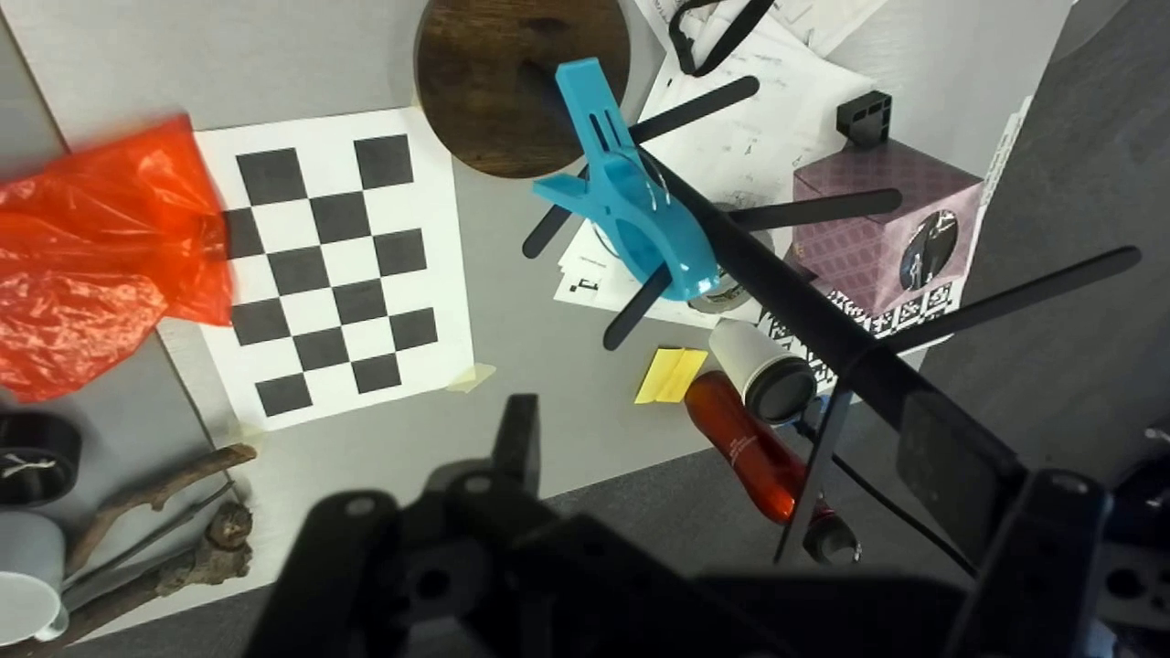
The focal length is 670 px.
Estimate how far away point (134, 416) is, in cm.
54.4
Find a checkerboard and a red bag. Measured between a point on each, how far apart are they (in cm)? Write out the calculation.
Checkerboard: at (335, 265), depth: about 54.5 cm
Red bag: at (101, 238), depth: about 44.5 cm
Gap across the image: about 11.8 cm
Depth gap = 54.5 - 44.5 = 10.0 cm
Distance = sqrt(gap across the image^2 + depth gap^2) = sqrt(11.8^2 + 10.0^2) = 15.5 cm
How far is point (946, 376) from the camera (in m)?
2.524
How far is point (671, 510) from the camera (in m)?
2.278
